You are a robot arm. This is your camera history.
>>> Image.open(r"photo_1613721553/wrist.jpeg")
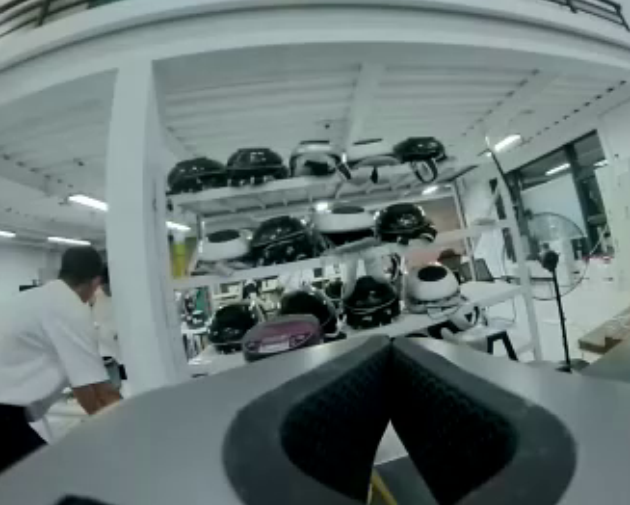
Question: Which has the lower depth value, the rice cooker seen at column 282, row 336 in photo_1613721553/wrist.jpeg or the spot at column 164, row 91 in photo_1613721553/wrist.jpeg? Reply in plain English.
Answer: The rice cooker seen at column 282, row 336 in photo_1613721553/wrist.jpeg, by the look of it.

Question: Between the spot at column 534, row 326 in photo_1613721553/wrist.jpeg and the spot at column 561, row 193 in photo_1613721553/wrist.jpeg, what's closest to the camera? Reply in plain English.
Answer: The spot at column 534, row 326 in photo_1613721553/wrist.jpeg, by the look of it.

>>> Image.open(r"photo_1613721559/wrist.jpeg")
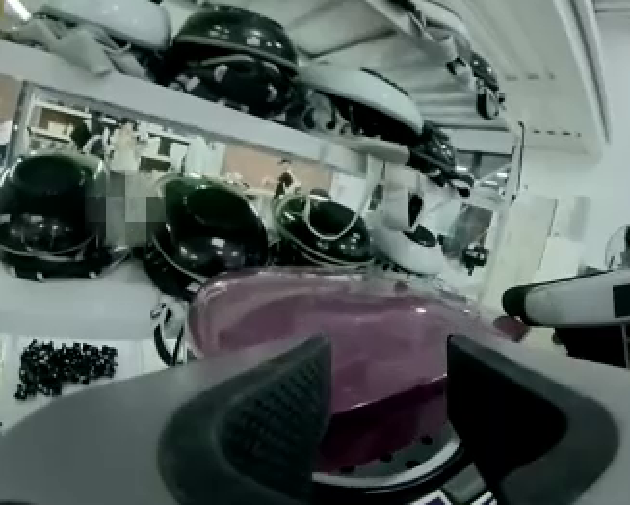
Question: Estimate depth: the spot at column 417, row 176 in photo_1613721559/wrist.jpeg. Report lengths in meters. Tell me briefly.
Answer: Roughly 0.82 metres from the viewpoint.

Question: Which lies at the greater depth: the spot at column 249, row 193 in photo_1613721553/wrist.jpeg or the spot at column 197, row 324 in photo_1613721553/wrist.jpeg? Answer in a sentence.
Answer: The farther one is the spot at column 197, row 324 in photo_1613721553/wrist.jpeg.

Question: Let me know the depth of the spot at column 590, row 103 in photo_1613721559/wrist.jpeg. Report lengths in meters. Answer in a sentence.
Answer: I'd say 1.62 metres.

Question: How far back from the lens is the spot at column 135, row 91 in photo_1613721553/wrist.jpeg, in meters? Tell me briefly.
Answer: Looks like 1.37 metres.

